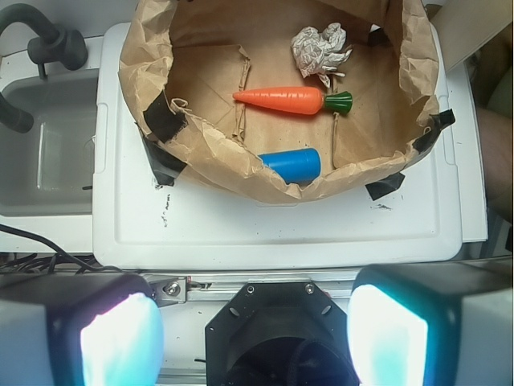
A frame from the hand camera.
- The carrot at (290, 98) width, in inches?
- Just about 1.1 in.
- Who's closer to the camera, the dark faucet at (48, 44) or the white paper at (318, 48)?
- Looks like the white paper.
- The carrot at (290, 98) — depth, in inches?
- That's 11.1 in.
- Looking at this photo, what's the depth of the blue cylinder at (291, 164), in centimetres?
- Roughly 26.9 cm from the viewpoint.
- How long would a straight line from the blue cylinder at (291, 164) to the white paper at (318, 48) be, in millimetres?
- I'd say 118 mm.
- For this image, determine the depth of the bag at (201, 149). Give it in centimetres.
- The camera is 17.7 cm from the bag at (201, 149).
